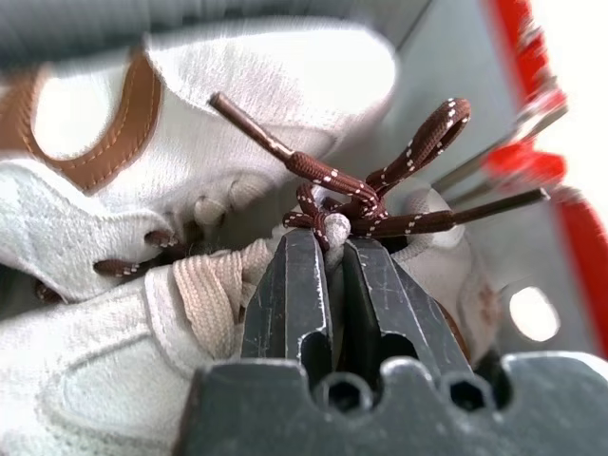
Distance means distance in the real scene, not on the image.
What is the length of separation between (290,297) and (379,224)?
3.7 centimetres

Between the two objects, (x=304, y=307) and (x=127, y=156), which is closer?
(x=304, y=307)

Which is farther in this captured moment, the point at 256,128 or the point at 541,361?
the point at 256,128

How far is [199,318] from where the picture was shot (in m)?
0.10

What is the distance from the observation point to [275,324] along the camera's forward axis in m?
0.06

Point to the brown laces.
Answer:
(370,191)

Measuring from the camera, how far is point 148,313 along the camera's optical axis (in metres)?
0.11

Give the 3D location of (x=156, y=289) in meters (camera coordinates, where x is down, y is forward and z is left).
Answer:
(0.018, 0.110, 0.042)

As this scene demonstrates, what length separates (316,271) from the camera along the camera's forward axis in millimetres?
75

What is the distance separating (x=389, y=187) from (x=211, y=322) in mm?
59

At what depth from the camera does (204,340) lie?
101mm

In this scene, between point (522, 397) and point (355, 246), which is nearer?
point (522, 397)

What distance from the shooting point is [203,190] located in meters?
0.14

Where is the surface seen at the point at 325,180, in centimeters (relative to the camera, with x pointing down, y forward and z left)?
(-1.1, 8.6, -0.6)

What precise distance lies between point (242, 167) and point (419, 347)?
3.58 inches

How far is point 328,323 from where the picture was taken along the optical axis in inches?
2.52

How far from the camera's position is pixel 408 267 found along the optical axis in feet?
0.36
